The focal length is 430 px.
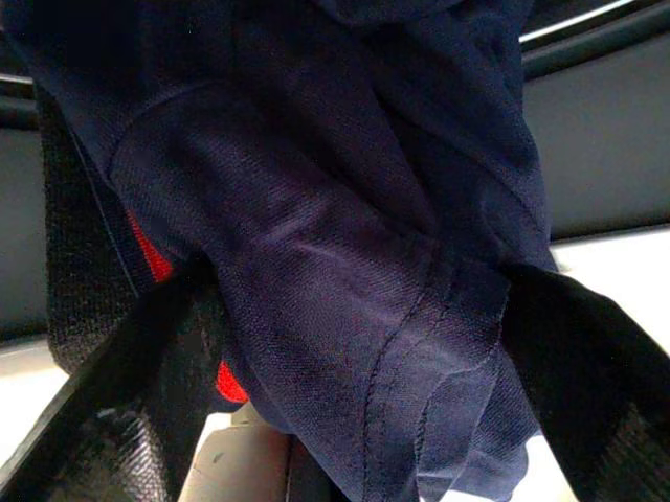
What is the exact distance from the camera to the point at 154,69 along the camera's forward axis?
0.09m

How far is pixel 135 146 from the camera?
8.6 centimetres

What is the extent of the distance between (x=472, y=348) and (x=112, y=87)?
0.09 metres

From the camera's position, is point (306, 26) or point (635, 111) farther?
point (635, 111)

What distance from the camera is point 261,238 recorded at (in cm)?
8.4

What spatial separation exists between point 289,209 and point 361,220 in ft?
0.05

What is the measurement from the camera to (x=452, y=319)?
8.7cm

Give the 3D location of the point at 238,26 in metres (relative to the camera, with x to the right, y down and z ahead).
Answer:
(-0.023, -0.051, 0.096)

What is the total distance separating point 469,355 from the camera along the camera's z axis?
89mm

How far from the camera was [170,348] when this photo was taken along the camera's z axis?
0.214 ft

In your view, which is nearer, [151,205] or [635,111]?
[151,205]

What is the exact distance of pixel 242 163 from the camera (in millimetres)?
83

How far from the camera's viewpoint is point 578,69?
13.8cm

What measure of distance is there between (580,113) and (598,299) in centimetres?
9.2

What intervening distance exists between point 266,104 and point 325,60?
0.70 inches

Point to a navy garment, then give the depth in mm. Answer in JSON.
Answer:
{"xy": [347, 261], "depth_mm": 83}

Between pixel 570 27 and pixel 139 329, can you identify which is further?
pixel 570 27

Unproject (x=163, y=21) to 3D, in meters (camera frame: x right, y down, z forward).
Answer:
(-0.038, -0.050, 0.091)
